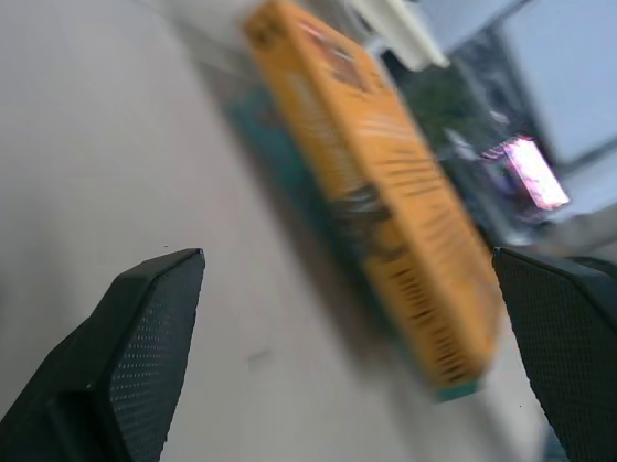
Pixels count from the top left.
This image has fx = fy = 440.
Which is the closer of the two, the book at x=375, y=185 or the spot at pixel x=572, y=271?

The spot at pixel x=572, y=271, it seems.

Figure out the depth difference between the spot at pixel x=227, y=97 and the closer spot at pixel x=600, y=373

My estimate is 19.5 cm.

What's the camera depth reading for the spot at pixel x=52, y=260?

Estimated at 12.5 cm.

